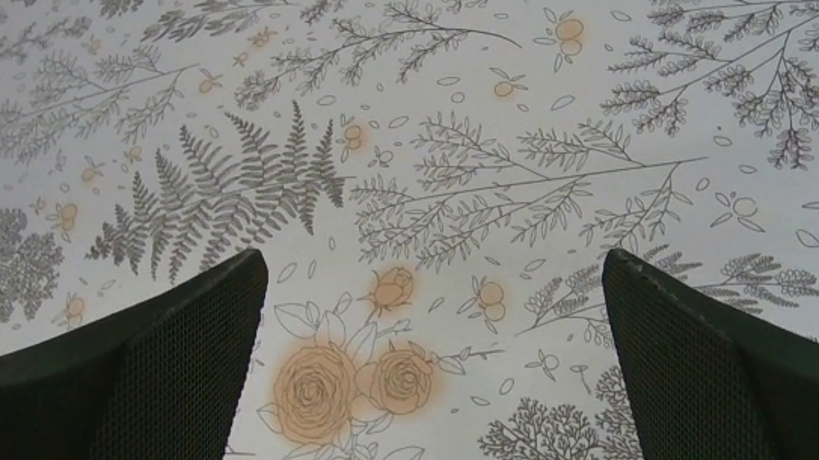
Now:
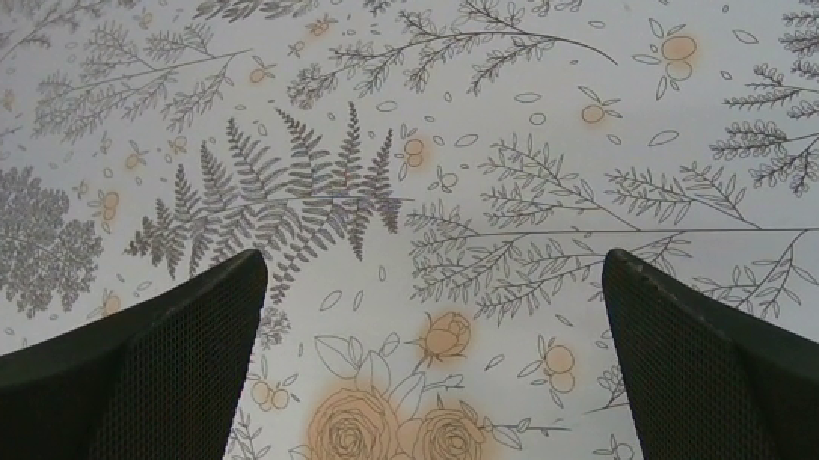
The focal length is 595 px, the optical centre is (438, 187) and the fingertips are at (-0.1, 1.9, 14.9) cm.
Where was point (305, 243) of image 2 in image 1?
[260, 226]
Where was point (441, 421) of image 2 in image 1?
[393, 361]
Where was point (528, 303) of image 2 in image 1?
[461, 251]
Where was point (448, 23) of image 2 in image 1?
[376, 26]
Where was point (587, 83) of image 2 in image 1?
[497, 64]
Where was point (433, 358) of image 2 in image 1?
[382, 308]
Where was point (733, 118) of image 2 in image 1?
[617, 81]
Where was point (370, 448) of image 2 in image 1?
[331, 395]
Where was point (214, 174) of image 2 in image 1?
[170, 176]
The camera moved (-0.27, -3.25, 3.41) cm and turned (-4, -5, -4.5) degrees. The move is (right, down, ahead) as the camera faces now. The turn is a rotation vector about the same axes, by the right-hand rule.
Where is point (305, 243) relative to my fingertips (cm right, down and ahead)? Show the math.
In image 1: (260, 226)
Lens distortion: small
With the camera's turn undone = (260, 226) rotated by (4, 5, 4.5) degrees = (315, 172)
Shift in y = 172 - 243 = -71 px
Pixels from centre = 172 - 187 = -15 px
Depth = (focal length × move down - pixels from centre × move ahead) / shift = (595 × (-3.25) - (-15) × 3.41) / (-71) = (-1933.75 - (-51.15)) / (-71) = -1882.6 / (-71) = 26.5 cm
Right of the camera = (x - centre x) × depth / focal length = (305 - 438) × 26.5 / 595 = -5.9 cm
Down from the camera = (y - centre y) × depth / focal length = (243 - 187) × 26.5 / 595 = 2.5 cm
From the fingertips = (right, down, depth) - fingertips = (-5.9, 2.5, 26.5) - (-0.1, 1.9, 14.9) = (-5.8, 0.6, 11.6) cm
Would closing now pinch that exact spot? no
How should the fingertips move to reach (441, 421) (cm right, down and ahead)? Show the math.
In image 1: (393, 361)
Lens distortion: small
With the camera's turn undone = (393, 361) rotated by (4, 5, 4.5) degrees = (434, 314)
Shift in y = 314 - 421 = -107 px
Pixels from centre = 314 - 187 = 127 px
Depth = (focal length × move down - pixels from centre × move ahead) / shift = (595 × (-3.25) - 127 × 3.41) / (-107) = (-1933.75 - 433.07) / (-107) = -2366.82 / (-107) = 22.1 cm
Right of the camera = (x - centre x) × depth / focal length = (441 - 438) × 22.1 / 595 = 0.1 cm
Down from the camera = (y - centre y) × depth / focal length = (421 - 187) × 22.1 / 595 = 8.7 cm
From the fingertips = (right, down, depth) - fingertips = (0.1, 8.7, 22.1) - (-0.1, 1.9, 14.9) = (0.2, 6.8, 7.2) cm
Would closing now pinch that exact spot? no
